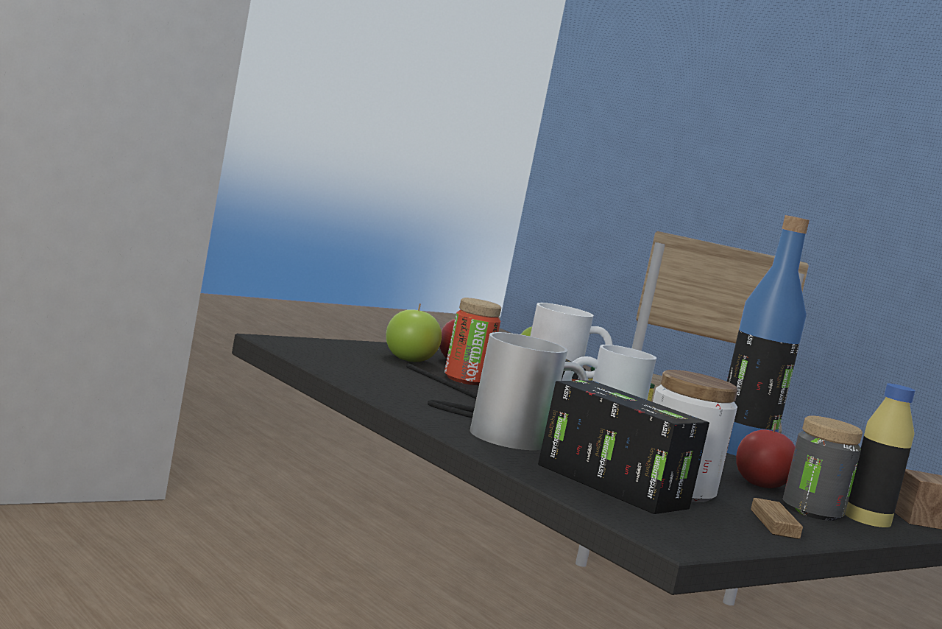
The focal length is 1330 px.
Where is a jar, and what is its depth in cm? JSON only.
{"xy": [471, 339], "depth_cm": 174.1}
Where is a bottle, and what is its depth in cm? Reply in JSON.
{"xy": [883, 459], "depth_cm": 142.9}
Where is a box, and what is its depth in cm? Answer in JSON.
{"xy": [623, 445], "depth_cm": 133.3}
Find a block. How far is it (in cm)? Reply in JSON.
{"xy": [776, 518], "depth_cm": 132.6}
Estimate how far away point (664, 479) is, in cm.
130.5
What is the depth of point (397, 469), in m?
3.94
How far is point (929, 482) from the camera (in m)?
1.48
